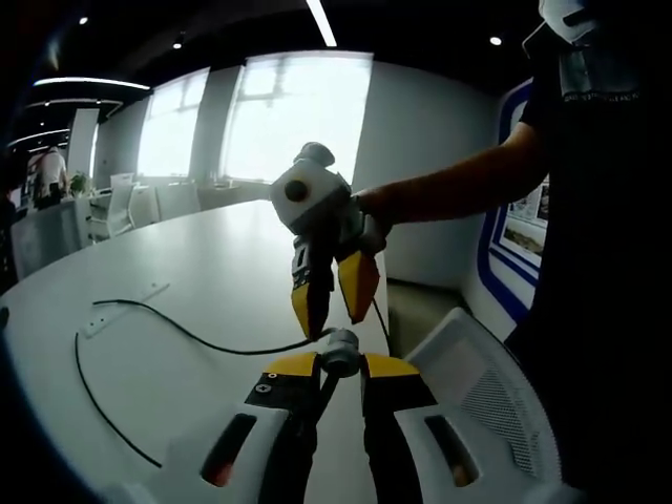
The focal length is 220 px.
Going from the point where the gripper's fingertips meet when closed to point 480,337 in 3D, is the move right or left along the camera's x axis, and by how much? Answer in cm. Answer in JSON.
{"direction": "right", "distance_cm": 20.1}

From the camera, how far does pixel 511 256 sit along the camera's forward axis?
1.429 meters

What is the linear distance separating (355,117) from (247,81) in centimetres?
167.9

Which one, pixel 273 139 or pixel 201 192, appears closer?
pixel 201 192

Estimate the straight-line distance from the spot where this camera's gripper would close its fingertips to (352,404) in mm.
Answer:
243

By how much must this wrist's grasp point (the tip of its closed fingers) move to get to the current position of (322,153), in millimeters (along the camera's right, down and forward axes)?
(-22, -171, 114)

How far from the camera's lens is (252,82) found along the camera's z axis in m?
2.145

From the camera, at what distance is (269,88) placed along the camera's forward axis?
2.149 metres

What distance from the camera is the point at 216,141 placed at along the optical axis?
242.8 cm

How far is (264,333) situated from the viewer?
40.7 cm

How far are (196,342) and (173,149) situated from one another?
3894 millimetres

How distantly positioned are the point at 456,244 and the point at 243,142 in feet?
9.472

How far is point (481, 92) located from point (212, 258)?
9.308 feet

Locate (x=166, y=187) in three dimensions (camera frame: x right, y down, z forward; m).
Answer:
(-1.388, -0.534, 1.312)

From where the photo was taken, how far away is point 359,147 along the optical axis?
212.1 centimetres

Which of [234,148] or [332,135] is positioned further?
[234,148]

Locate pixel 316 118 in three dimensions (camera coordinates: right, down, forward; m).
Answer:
(-0.265, -1.552, 2.179)

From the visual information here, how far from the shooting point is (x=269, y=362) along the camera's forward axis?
33.8cm

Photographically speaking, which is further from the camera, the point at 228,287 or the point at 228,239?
the point at 228,239

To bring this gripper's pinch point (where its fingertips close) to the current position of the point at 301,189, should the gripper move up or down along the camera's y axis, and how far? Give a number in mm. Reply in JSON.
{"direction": "up", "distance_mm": 122}

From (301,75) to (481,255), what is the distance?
2899 mm

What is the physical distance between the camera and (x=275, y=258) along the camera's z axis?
30.43 inches

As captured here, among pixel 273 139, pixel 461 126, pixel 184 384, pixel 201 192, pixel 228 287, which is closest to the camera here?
pixel 184 384

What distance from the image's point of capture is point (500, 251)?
1.602 meters

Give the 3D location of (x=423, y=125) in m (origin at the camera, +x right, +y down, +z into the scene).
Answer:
(0.865, -1.327, 1.890)

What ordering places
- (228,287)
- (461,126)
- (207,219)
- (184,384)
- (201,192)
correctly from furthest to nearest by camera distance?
(201,192) → (461,126) → (207,219) → (228,287) → (184,384)

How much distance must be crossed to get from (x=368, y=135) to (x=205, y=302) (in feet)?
7.170
